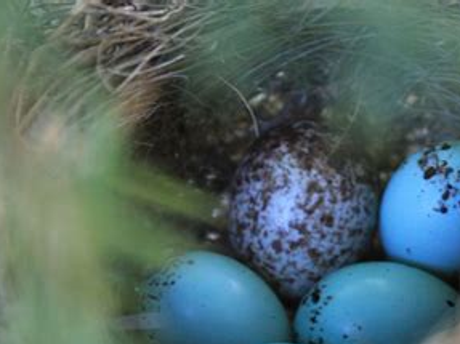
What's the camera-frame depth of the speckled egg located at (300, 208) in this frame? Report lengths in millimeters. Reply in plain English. The depth of the speckled egg located at (300, 208) is 165mm.
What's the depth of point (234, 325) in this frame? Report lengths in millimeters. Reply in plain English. The depth of point (234, 325) is 155mm.
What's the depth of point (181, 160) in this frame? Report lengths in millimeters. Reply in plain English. The depth of point (181, 160) is 173mm.
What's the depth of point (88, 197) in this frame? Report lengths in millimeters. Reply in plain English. The depth of point (88, 197) is 96mm.
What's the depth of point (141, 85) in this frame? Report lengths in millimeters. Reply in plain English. The depth of point (141, 85) is 162mm.
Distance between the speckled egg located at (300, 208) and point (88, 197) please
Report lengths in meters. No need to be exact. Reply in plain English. The 3D distance between the speckled egg located at (300, 208) and point (88, 197) comes to 0.07m.
